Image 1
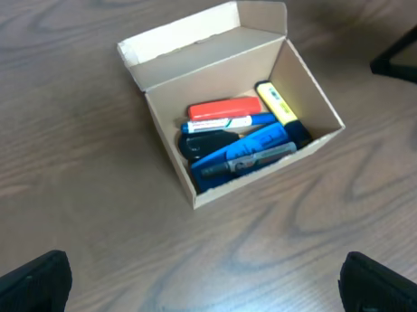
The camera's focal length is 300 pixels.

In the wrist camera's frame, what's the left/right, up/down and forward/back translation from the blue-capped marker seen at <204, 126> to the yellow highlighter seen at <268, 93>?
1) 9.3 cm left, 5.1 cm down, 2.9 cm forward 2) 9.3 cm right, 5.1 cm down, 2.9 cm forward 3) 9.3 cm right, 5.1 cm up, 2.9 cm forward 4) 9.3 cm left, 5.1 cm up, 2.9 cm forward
3) 9.3 cm right, 5.1 cm up, 2.9 cm forward
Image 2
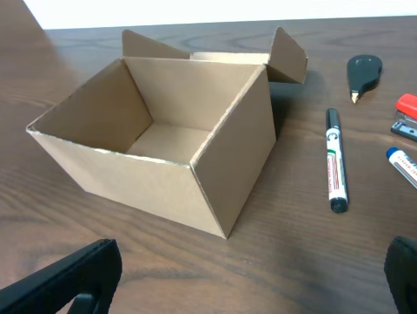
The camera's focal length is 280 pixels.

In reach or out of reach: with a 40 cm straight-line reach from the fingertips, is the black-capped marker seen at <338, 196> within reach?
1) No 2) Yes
2) Yes
